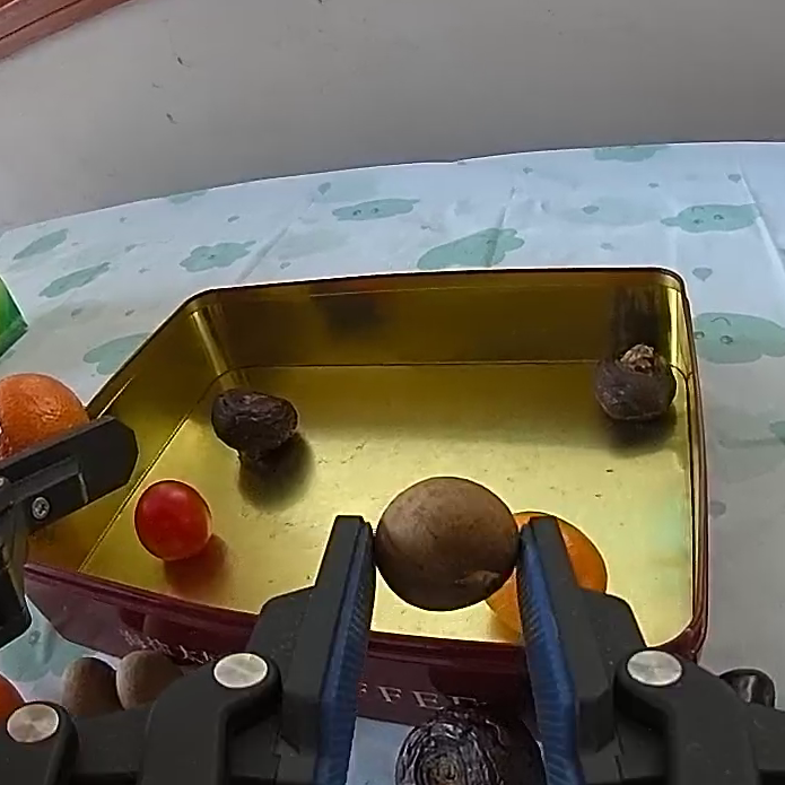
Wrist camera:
<question>I'm about to grab the small brown fruit near (445,544). How wide is it?</question>
<answer>Edge to edge, the small brown fruit near (445,544) spans 1.0 inches.</answer>
<question>Which of these is closer to the viewer: the small brown fruit near (445,544) or the big orange near (18,412)?</question>
<answer>Of the two, the small brown fruit near (445,544) and the big orange near (18,412), the one nearest the camera is the small brown fruit.</answer>
<question>Between the small brown fruit near (445,544) and the red cherry tomato near (168,514), how far is it?</question>
<answer>Going straight from the red cherry tomato near (168,514) to the small brown fruit near (445,544) covers 6.7 inches.</answer>
